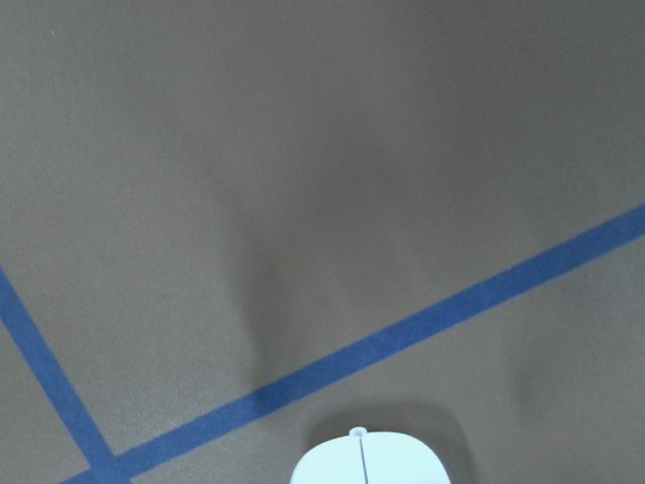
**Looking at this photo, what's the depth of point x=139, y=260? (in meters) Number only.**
0.169

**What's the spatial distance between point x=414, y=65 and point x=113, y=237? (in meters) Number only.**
0.122

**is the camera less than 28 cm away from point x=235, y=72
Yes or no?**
yes

